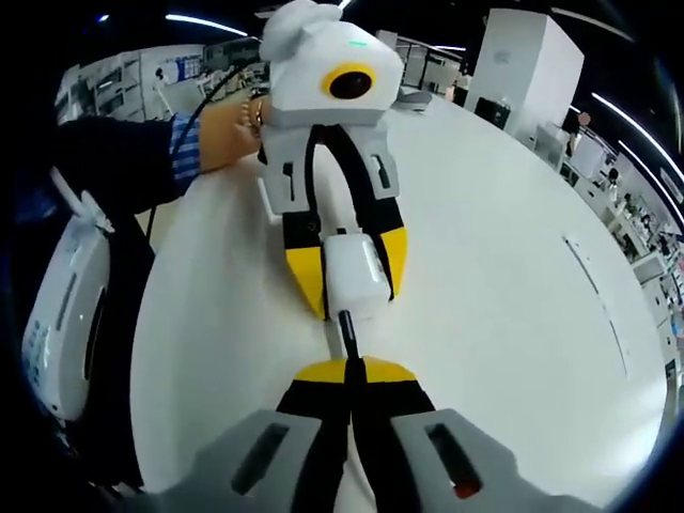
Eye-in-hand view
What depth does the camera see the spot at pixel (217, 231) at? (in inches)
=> 7 inches
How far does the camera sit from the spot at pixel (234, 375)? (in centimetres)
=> 11 centimetres
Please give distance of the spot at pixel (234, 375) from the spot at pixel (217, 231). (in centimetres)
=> 13 centimetres
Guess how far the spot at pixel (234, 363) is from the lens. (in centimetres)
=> 11 centimetres
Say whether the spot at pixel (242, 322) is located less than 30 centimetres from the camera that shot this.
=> yes
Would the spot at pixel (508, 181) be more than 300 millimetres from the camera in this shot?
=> yes
